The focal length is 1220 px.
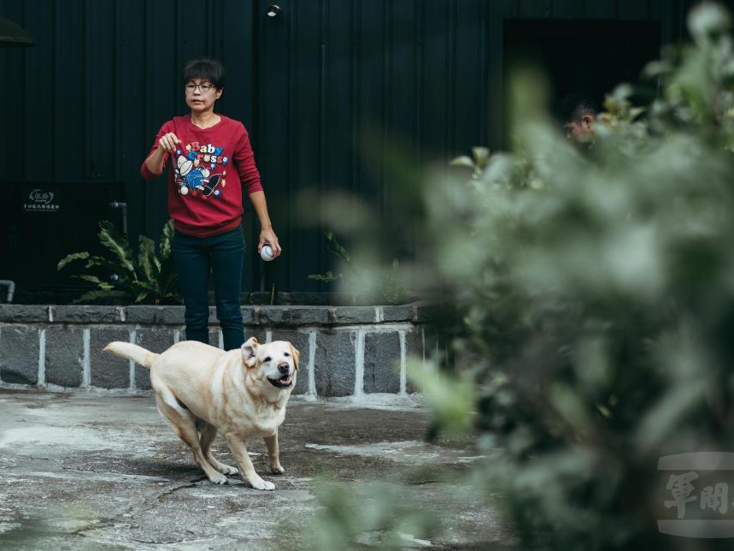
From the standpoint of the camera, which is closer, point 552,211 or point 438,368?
point 552,211

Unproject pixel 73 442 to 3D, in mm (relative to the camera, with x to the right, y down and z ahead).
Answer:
(-1520, 864, 6269)

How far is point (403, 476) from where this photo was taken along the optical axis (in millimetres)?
1551

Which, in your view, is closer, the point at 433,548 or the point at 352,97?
the point at 433,548

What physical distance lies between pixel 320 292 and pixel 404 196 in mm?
8310

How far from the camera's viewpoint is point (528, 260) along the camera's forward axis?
96 centimetres

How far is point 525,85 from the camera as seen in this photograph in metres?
1.00

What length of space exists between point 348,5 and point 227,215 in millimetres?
3344

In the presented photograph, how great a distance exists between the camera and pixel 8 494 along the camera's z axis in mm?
5004

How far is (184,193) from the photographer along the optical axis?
6431 millimetres

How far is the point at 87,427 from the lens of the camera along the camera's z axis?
6741 mm

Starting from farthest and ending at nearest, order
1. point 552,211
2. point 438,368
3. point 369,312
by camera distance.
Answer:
point 369,312
point 438,368
point 552,211

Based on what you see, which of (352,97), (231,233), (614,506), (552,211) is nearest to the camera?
(552,211)

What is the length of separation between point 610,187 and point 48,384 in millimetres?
7712

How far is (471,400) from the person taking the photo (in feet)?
3.88

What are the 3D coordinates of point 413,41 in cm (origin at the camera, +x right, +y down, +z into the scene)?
(36, -179, 931)

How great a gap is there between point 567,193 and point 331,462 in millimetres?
5027

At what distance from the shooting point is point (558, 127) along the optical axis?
1219 millimetres

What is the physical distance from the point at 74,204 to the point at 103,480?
169 inches

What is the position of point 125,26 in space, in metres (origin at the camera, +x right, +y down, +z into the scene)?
(-1.87, -1.93, 9.38)

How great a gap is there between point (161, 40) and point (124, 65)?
354 millimetres

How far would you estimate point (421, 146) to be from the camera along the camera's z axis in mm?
9341

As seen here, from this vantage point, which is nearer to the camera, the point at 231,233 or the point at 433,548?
the point at 433,548
